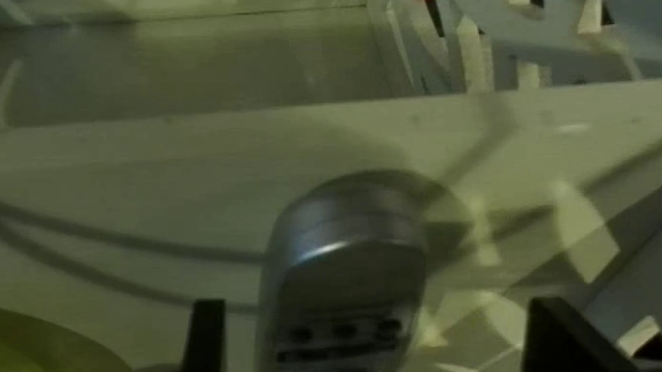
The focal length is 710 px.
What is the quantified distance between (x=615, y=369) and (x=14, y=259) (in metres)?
0.141

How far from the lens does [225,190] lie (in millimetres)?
168

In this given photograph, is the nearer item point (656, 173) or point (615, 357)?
point (615, 357)

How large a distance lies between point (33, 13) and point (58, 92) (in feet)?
0.215

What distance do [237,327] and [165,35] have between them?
0.332 meters

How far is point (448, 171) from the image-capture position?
179 millimetres

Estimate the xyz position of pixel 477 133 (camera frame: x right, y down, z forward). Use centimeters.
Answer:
(3.3, -1.2, 17.0)

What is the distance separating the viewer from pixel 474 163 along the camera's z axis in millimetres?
179

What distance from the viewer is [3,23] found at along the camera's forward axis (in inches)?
19.30

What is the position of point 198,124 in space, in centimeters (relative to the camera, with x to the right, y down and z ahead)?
(-3.0, -1.4, 15.9)

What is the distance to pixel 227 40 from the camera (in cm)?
51.1

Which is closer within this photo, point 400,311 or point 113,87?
point 400,311

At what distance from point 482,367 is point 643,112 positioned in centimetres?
15.8

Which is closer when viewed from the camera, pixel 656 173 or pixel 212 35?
pixel 656 173

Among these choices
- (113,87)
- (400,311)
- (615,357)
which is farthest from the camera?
(113,87)

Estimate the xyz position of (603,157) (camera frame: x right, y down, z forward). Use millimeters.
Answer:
(67, -7, 187)

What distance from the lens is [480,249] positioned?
0.216 metres

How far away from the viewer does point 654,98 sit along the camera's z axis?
18.1 centimetres

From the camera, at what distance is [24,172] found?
15.0 cm

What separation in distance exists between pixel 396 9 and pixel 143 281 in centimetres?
32.7

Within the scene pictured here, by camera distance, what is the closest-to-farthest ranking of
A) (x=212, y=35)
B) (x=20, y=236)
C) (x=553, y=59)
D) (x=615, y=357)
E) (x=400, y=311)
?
(x=615, y=357) < (x=20, y=236) < (x=400, y=311) < (x=553, y=59) < (x=212, y=35)

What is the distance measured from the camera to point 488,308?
254 millimetres

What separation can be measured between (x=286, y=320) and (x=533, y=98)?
0.082 metres
